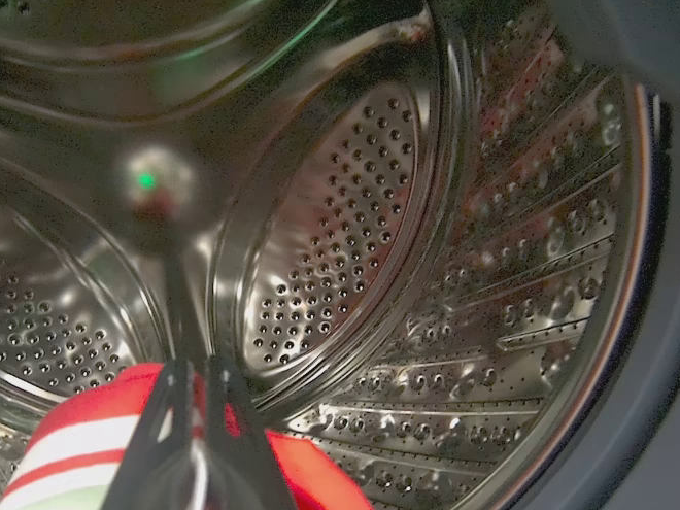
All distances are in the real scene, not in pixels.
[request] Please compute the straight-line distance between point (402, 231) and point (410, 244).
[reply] 1.3 centimetres
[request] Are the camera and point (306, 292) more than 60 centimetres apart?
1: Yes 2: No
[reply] 2
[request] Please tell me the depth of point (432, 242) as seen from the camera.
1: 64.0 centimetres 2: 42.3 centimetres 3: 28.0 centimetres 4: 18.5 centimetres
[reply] 2
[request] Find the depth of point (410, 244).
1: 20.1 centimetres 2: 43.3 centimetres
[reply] 2
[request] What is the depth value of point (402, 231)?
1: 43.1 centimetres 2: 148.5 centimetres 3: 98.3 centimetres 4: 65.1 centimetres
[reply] 1
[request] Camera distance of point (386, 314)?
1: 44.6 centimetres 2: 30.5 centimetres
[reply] 1
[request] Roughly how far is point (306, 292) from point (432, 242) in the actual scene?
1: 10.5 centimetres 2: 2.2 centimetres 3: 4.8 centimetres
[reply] 1
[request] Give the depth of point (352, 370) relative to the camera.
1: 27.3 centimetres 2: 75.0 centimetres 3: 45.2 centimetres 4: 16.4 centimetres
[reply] 3
